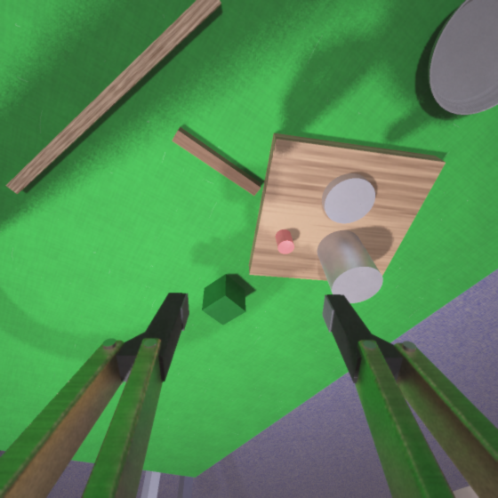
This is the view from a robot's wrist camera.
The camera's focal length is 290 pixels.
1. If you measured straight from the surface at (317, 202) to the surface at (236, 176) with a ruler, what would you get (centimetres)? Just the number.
8.7
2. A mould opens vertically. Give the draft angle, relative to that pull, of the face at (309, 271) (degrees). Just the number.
90
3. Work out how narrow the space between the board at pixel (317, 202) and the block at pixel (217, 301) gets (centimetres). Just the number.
3.2
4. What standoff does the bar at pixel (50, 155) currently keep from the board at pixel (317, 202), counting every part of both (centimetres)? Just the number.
10.1
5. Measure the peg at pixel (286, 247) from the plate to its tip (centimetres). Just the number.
2.1
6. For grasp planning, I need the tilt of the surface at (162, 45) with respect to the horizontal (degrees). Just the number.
0
